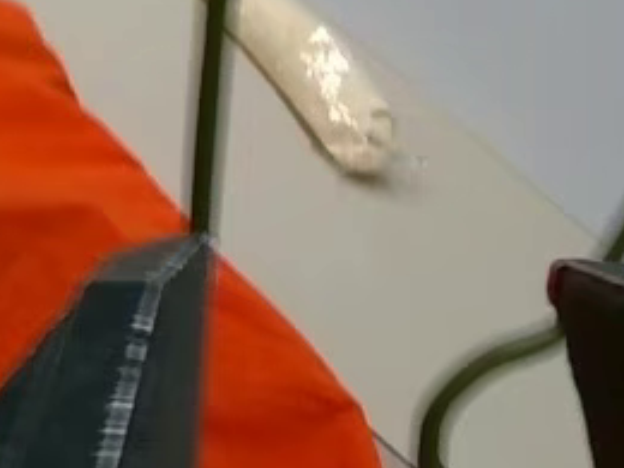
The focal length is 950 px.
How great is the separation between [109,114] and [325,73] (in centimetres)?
15.4

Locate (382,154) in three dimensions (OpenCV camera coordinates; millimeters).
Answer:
(39, -44, 528)

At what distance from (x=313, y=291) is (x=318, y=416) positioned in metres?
0.12

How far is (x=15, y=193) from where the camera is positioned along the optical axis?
0.30 metres

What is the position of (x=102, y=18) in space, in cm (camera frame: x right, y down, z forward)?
(-11.2, -11.6, 50.5)

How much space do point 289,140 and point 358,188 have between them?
0.152 feet

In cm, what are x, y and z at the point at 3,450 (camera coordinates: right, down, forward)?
(-2.1, 1.4, 6.4)

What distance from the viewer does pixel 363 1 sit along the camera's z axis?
0.70m

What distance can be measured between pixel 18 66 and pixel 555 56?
403 mm

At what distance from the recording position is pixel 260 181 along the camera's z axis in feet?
1.51

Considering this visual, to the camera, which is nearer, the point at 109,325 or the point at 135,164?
the point at 109,325

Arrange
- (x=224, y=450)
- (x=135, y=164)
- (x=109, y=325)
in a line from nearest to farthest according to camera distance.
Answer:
(x=109, y=325)
(x=224, y=450)
(x=135, y=164)

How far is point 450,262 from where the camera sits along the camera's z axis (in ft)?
1.68

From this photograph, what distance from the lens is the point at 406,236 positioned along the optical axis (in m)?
0.51

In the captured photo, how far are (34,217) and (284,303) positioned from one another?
12.6 cm

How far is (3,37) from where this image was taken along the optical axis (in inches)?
15.32

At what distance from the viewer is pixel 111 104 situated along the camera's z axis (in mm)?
438

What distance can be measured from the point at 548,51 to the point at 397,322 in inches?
12.35

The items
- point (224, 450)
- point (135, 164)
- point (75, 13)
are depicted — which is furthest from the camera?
point (75, 13)

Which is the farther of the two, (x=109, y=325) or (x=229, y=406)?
(x=229, y=406)

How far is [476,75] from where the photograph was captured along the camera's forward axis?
0.69 metres

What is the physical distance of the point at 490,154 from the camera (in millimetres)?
695

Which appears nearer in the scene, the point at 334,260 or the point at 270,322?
the point at 270,322
